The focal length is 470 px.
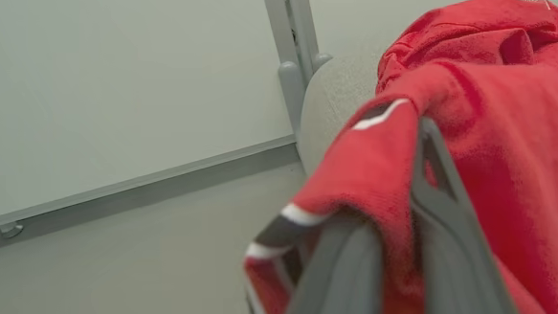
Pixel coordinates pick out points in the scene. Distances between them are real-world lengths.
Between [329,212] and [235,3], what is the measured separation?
796 millimetres

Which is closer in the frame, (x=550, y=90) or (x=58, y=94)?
(x=550, y=90)

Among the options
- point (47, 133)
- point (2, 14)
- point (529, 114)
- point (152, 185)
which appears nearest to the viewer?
point (529, 114)

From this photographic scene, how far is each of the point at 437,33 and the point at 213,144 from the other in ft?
2.161

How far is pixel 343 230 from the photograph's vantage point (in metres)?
0.080

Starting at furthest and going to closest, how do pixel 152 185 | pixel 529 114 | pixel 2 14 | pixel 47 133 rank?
pixel 152 185 > pixel 47 133 > pixel 2 14 > pixel 529 114

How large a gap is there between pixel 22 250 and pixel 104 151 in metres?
0.252

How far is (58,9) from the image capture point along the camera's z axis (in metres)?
0.802

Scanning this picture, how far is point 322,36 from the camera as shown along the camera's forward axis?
874 millimetres

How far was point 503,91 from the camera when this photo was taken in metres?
0.112

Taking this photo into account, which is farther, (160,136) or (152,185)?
(152,185)

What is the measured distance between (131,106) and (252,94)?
0.209 m

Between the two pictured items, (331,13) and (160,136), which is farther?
(160,136)

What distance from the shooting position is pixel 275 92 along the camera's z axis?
36.34 inches

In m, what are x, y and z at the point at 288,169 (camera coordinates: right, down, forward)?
(0.022, 0.027, 1.009)

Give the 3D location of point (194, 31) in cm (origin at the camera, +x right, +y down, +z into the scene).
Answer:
(-14.5, -22.0, 84.4)

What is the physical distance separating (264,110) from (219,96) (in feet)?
0.292

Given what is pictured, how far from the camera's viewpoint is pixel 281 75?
895 mm

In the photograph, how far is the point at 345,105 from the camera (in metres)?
0.509

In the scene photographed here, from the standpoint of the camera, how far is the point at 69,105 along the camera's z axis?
2.919 ft

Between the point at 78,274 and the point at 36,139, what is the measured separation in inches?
9.57

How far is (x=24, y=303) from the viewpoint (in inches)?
35.24

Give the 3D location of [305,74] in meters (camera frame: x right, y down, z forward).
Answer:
(0.050, -0.158, 0.906)
